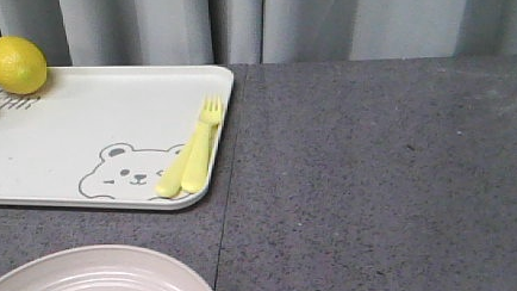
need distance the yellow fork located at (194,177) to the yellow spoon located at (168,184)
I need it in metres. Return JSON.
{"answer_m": 0.025}
